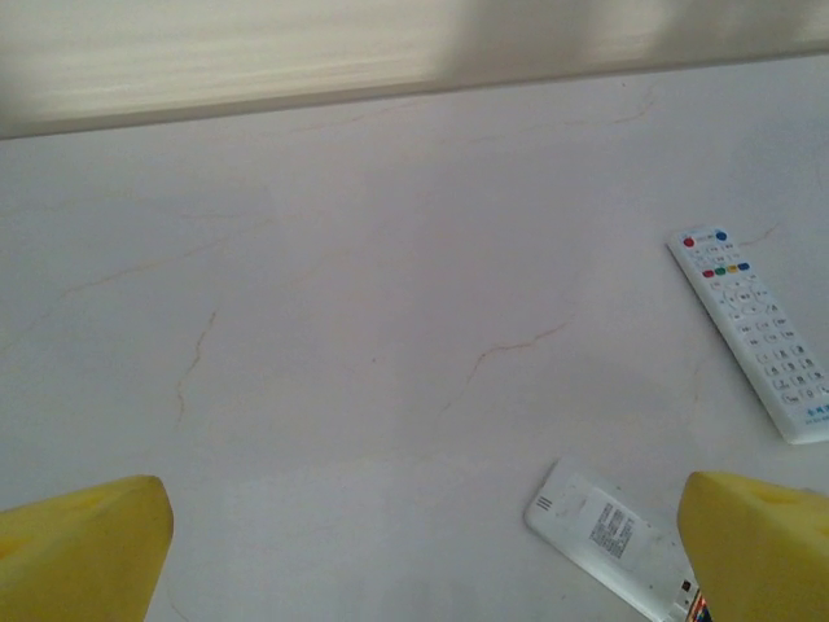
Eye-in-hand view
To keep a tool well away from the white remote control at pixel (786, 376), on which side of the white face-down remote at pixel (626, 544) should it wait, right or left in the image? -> left
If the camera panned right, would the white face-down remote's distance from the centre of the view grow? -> no
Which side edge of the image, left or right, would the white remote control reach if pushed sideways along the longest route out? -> left
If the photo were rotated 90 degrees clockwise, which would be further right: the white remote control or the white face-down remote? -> the white remote control
